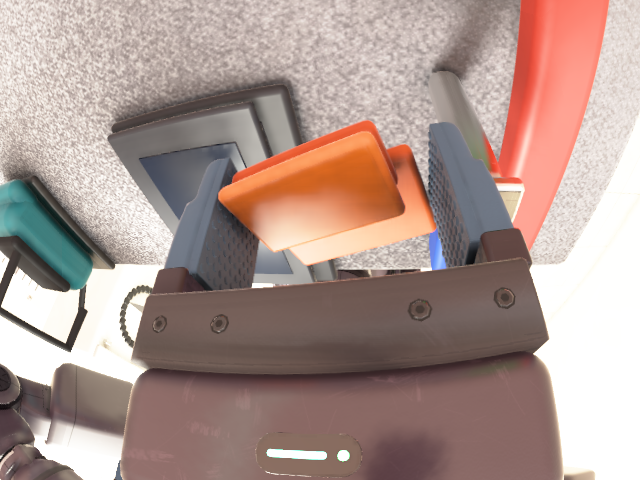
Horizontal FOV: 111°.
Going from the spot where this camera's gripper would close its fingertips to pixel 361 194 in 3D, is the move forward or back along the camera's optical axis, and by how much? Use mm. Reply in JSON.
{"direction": "back", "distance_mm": 28}

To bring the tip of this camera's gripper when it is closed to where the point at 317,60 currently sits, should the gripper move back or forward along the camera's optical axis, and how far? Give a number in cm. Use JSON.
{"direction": "forward", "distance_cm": 7.6}

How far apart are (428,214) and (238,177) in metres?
0.079

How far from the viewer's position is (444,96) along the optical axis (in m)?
0.171

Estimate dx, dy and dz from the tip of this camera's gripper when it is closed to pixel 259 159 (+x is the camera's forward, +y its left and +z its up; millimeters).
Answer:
(129, 55, 39)

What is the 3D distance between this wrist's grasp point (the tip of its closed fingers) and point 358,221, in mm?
27

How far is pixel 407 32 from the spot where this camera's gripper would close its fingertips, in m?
0.131

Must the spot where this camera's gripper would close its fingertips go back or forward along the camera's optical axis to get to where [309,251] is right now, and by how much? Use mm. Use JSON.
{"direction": "forward", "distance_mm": 29}

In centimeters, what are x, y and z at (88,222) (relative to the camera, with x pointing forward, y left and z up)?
(40.3, 34.2, 2.6)

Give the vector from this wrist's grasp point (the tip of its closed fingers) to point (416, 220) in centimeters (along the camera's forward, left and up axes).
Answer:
(0.9, -3.5, -1.7)

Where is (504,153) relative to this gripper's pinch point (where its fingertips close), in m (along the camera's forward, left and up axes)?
(0.043, -0.105, 0.026)

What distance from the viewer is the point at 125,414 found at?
0.434m

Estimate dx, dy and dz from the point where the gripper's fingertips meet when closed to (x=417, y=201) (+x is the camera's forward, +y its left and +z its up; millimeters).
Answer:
(-1, -33, -10)

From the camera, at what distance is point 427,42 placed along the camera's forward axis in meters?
0.182

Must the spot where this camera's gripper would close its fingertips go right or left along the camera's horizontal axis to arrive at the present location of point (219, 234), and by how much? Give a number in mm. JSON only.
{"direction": "left", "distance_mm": 40}

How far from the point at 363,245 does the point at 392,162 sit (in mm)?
50

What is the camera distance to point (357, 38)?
0.618 ft

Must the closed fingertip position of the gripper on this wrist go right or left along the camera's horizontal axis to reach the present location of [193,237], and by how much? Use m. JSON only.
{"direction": "left", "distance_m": 0.046}

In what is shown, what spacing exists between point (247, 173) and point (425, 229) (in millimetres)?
81

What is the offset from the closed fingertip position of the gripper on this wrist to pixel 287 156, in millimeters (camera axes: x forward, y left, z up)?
(-24, 17, 1)
